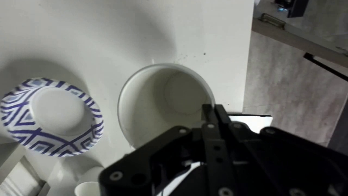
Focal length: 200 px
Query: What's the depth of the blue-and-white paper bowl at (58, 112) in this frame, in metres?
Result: about 0.353 meters
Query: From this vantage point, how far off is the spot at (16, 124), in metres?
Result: about 0.321 meters
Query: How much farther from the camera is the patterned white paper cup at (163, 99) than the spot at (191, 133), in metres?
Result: about 0.143 meters
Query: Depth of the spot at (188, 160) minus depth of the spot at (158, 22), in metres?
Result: about -0.167 meters
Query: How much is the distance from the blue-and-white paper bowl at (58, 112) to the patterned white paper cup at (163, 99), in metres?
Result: about 0.212 meters
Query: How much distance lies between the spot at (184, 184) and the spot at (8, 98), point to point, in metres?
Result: about 0.323 meters
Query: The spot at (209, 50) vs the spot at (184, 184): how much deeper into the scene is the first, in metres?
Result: about 0.234 meters
